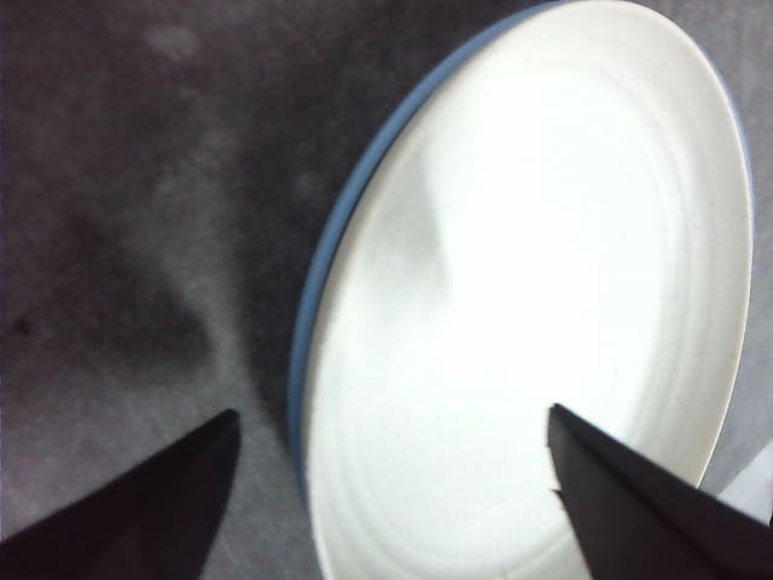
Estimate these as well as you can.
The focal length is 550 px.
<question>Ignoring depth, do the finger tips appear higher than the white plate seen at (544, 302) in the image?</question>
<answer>no</answer>
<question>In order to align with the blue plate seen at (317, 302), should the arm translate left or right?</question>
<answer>left</answer>
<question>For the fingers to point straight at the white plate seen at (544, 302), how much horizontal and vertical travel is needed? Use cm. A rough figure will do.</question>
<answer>5 to the right, then 0 up</answer>
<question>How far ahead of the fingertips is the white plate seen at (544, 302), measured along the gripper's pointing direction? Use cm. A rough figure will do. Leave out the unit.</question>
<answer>7</answer>
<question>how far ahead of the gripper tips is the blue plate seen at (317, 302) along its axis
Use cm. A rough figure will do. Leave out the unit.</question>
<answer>2</answer>
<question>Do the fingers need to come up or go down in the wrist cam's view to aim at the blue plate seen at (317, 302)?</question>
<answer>up</answer>
